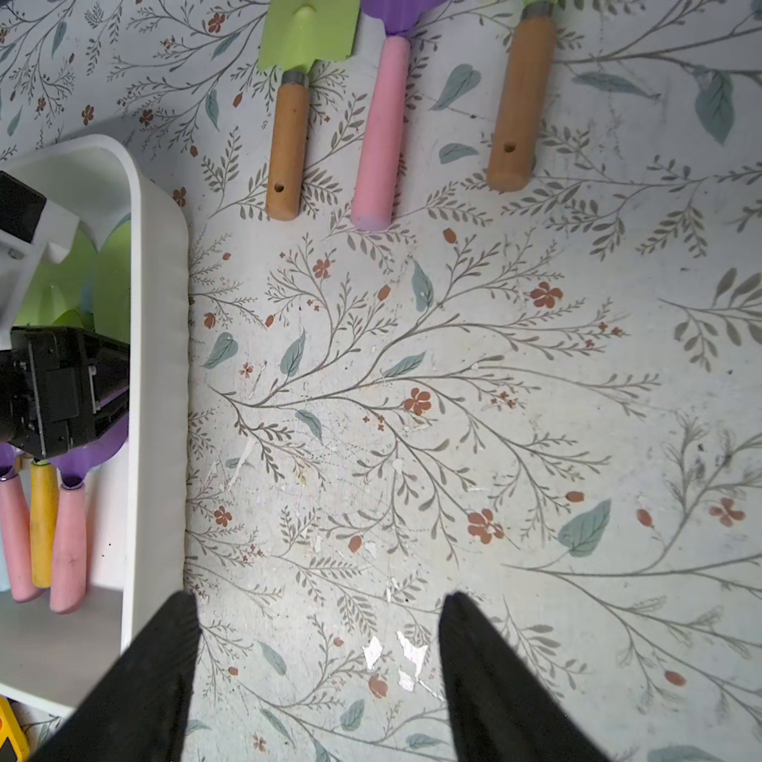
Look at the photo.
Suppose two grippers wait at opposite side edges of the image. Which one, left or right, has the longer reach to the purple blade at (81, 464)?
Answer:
Right.
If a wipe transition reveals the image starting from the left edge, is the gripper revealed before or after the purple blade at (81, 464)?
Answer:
After.
